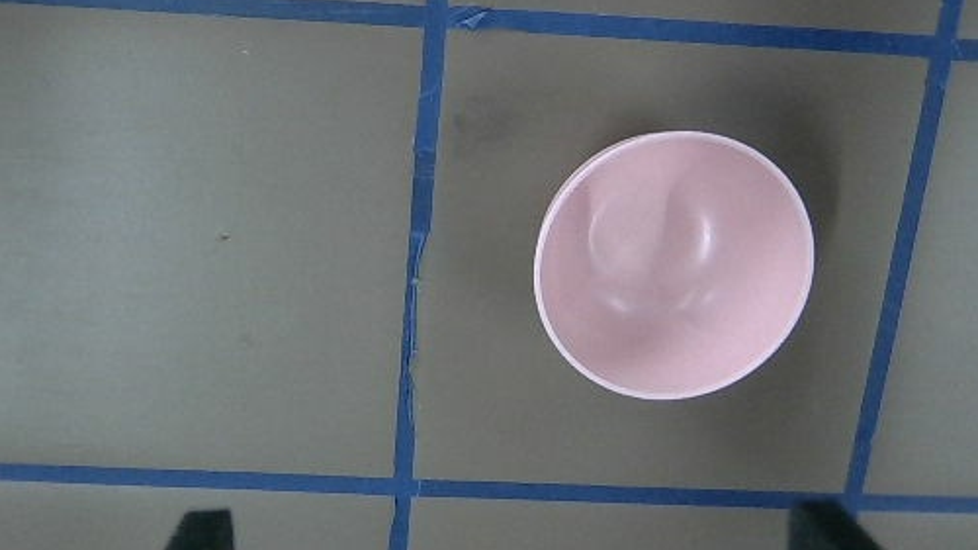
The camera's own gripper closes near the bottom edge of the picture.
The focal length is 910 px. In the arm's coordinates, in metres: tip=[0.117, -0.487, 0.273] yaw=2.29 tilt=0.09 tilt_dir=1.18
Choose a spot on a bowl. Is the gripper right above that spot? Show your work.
Bowl: at (675, 239)
Where the gripper would land: (444, 214)
Offset right in the image ~ 0.110 m
Offset up in the image ~ -0.015 m
Image right, in the arm's axes = (cos(yaw), sin(yaw)) = (cos(2.29), sin(2.29)) = (-0.659, 0.752)
Image up, in the arm's axes = (-sin(yaw), cos(yaw)) = (-0.752, -0.659)
Move = offset right * image right + offset up * image up = 0.110 * (-0.659, 0.752) + (-0.015) * (-0.752, -0.659) = (-0.061, 0.093) m
Target = tip + move = (0.117, -0.487) + (-0.061, 0.093) = (0.056, -0.394) m
Length of the move = sqrt((-0.061)**2 + 0.093**2) = 0.111 m
Lined up (within 0.02 m)? 0.111 >= 0.02, so no
